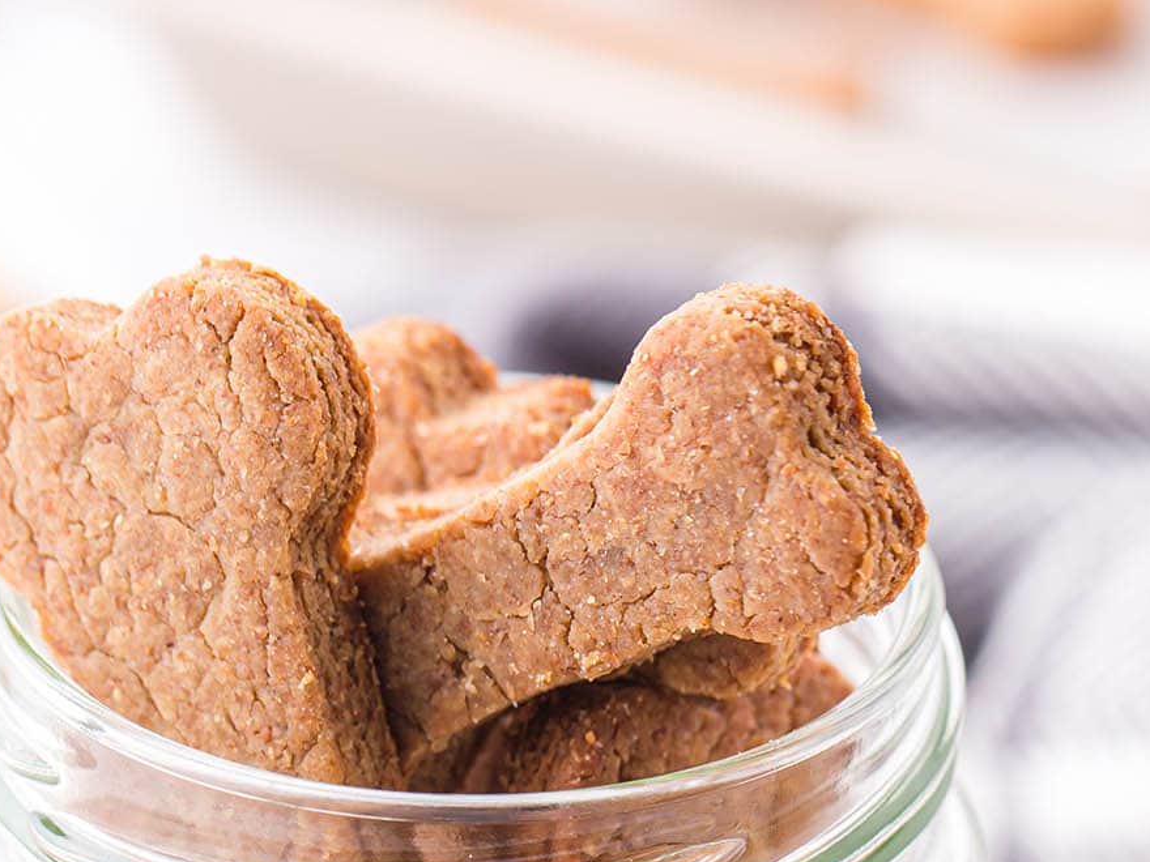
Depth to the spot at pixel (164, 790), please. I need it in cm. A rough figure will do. approximately 37 centimeters
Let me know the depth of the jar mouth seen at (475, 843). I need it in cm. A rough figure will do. approximately 36 centimeters
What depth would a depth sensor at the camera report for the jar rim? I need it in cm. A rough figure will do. approximately 36 centimeters
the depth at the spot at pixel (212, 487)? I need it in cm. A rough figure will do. approximately 36 centimeters
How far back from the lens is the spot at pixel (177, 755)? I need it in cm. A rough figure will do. approximately 37 centimeters
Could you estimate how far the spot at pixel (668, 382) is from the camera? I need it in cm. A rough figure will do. approximately 35 centimeters
